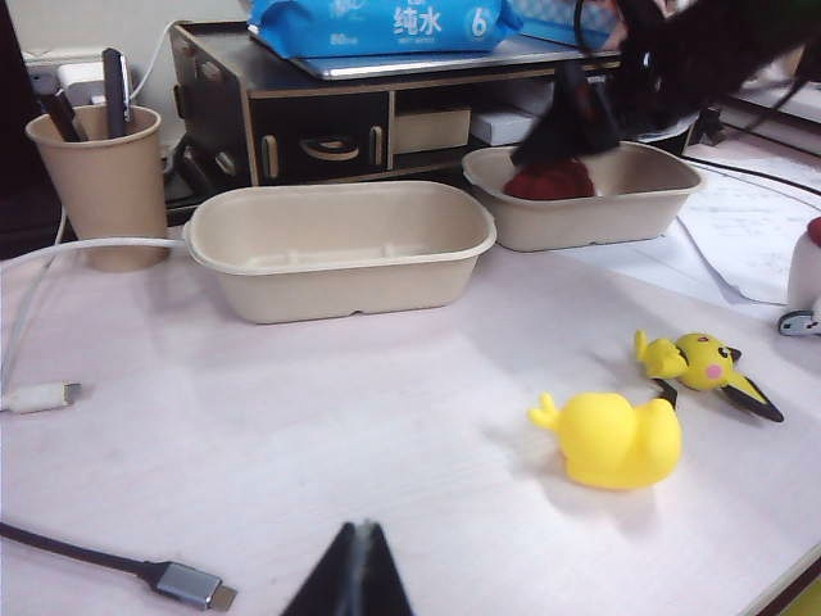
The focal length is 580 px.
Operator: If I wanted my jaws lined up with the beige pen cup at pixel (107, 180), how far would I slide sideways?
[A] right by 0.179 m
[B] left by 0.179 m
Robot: B
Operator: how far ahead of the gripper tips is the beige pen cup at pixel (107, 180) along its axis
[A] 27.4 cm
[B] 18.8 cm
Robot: A
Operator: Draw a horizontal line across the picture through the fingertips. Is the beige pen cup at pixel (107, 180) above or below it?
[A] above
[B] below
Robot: A
